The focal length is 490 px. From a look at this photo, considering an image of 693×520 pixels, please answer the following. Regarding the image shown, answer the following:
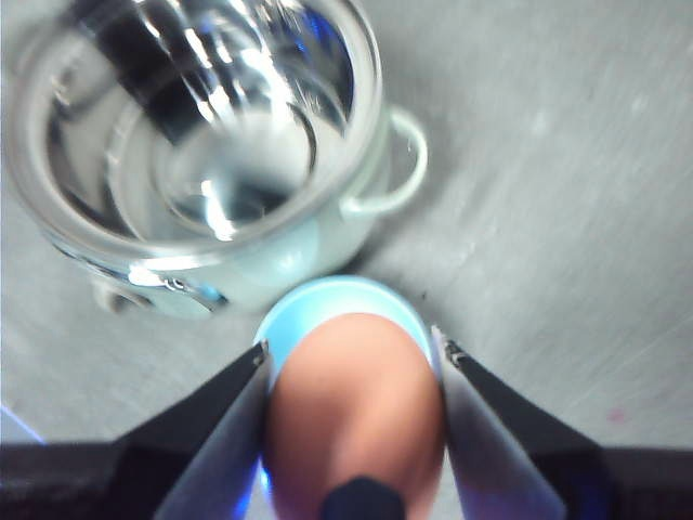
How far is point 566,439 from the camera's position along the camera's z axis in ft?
0.275

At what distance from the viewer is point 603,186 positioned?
16.26 inches

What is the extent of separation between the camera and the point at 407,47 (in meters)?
0.468

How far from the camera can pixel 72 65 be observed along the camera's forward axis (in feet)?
1.078

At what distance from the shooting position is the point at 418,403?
0.105 metres

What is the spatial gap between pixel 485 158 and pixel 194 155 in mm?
248

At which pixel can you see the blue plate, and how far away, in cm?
(326, 302), 35.6 cm

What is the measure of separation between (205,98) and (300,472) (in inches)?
14.36

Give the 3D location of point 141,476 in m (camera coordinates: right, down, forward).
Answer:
(-0.028, 0.028, 0.063)

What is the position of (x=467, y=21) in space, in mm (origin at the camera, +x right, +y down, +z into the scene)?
(108, -230, 475)

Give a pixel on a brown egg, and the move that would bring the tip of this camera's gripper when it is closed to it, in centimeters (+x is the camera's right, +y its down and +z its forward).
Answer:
[356, 412], offset (0.0, 0.5, -3.5)

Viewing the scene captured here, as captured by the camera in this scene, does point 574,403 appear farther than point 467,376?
Yes

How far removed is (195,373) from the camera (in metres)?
0.381

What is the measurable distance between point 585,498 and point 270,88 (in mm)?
382

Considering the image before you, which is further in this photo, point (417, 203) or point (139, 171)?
point (417, 203)

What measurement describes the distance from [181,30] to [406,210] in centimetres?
22.0

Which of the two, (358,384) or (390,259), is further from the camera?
(390,259)

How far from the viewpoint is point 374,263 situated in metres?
0.403

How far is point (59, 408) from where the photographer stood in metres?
0.377
